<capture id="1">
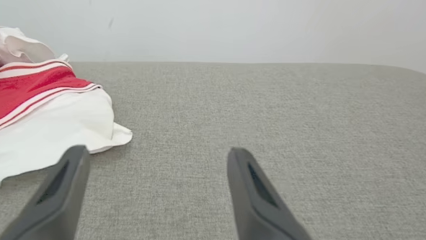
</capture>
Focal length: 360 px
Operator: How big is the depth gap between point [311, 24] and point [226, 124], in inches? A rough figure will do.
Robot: 13in
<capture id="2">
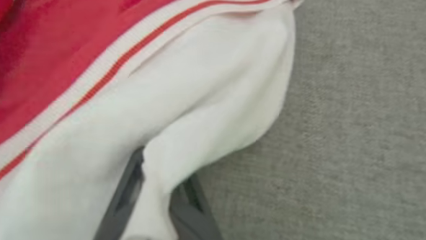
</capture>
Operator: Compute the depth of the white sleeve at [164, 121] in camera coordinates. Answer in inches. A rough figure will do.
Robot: 4in
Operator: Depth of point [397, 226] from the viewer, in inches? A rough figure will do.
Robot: 4in
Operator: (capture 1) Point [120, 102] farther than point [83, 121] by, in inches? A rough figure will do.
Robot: 3in
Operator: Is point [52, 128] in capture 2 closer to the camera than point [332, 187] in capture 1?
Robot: Yes
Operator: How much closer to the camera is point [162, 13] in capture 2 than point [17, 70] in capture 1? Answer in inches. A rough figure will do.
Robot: 8in
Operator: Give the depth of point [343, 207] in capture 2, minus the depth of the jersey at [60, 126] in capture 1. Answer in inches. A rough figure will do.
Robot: -5in
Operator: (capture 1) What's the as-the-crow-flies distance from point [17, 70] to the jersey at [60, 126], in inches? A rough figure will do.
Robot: 5in
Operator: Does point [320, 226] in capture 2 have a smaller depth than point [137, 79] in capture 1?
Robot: Yes
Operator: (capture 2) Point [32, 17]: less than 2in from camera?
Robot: No
